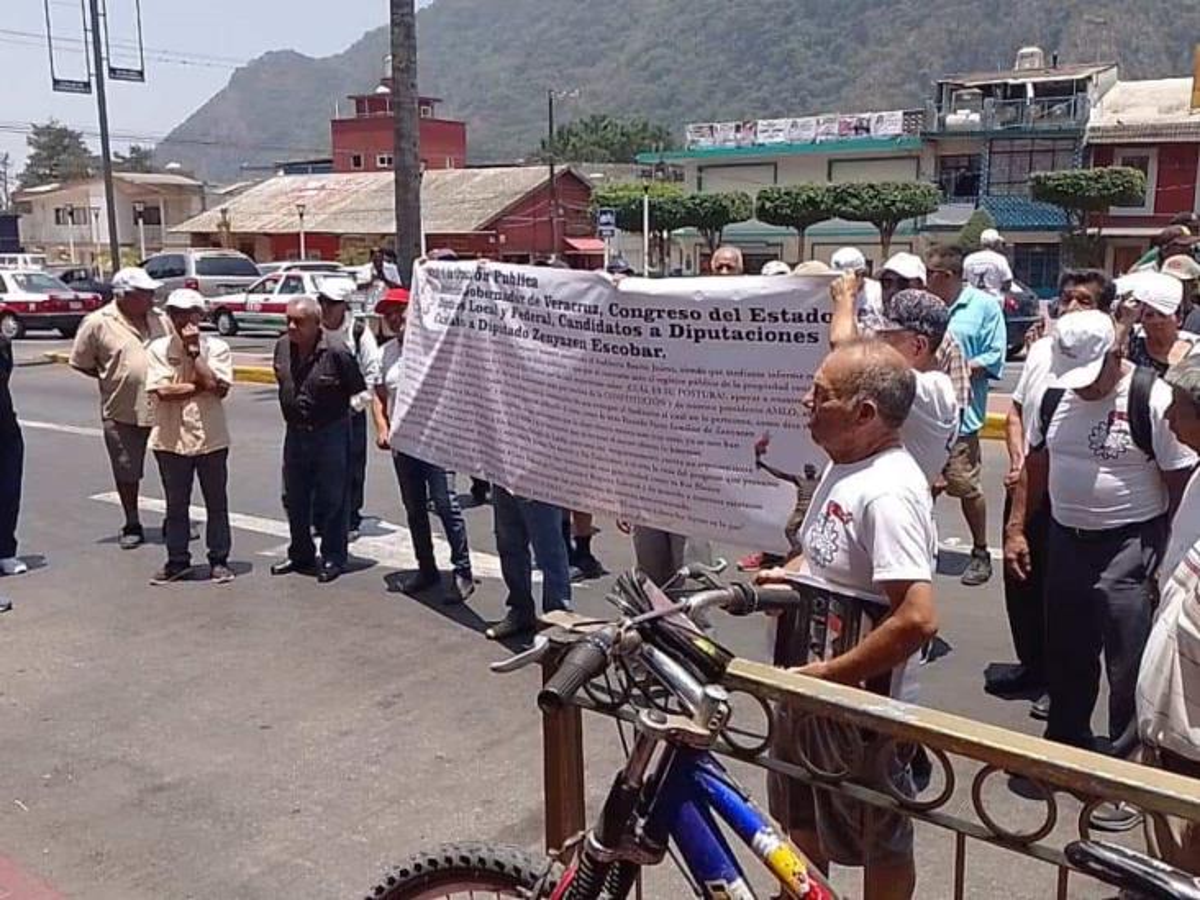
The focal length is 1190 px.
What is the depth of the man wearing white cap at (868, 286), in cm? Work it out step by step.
Edge pixels: (841, 247), (878, 321)
Physical span ≈ 30.4 cm
Span in the image = √((878 - 841)² + (321 - 247)²) = 83 px
Distance from the camera = focal length × physical span / span in the image = 1190 × 30.4 / 83 = 435.9 cm
